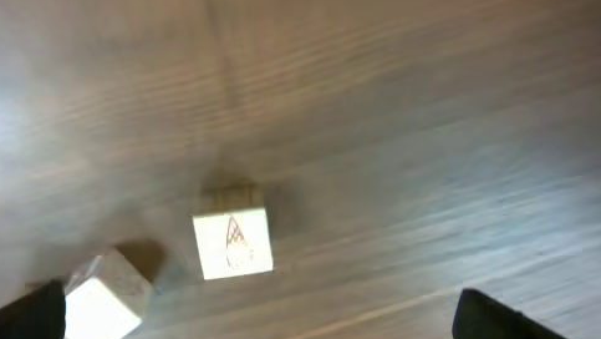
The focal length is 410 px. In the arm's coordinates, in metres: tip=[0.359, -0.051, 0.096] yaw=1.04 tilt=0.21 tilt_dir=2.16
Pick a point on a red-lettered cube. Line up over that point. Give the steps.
Red-lettered cube: at (234, 243)
Where the gripper would land: (242, 193)
Gap right in the image ≈ -0.004 m
Gap up in the image ≈ -0.017 m
Image right, in the arm's axes = (cos(yaw), sin(yaw)) = (cos(1.04), sin(1.04)) = (0.506, 0.862)
Image up, in the arm's axes = (-sin(yaw), cos(yaw)) = (-0.862, 0.506)
Move = gap right × image right + gap up × image up = -0.004 × (0.506, 0.862) + (-0.017) × (-0.862, 0.506) = (0.013, -0.012) m
New position = tip + move = (0.359, -0.051) + (0.013, -0.012) = (0.372, -0.063) m
Length of the move = √(0.013² + (-0.012)²) = 0.018 m
Lined up before the move (within 0.02 m)? 0.018 < 0.02, so yes
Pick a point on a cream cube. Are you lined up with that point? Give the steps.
Cream cube: at (106, 298)
Where the gripper would land: (242, 193)
Gap right in the image ≈ -0.059 m
Gap up in the image ≈ -0.042 m
Image right, in the arm's axes = (cos(yaw), sin(yaw)) = (cos(1.04), sin(1.04)) = (0.506, 0.862)
Image up, in the arm's axes = (-sin(yaw), cos(yaw)) = (-0.862, 0.506)
Move = gap right × image right + gap up × image up = -0.059 × (0.506, 0.862) + (-0.042) × (-0.862, 0.506) = (0.006, -0.072) m
New position = tip + move = (0.359, -0.051) + (0.006, -0.072) = (0.365, -0.123) m
Length of the move = √(0.006² + (-0.072)²) = 0.072 m
Lined up (within 0.02 m)? 0.072 ≥ 0.02, so no
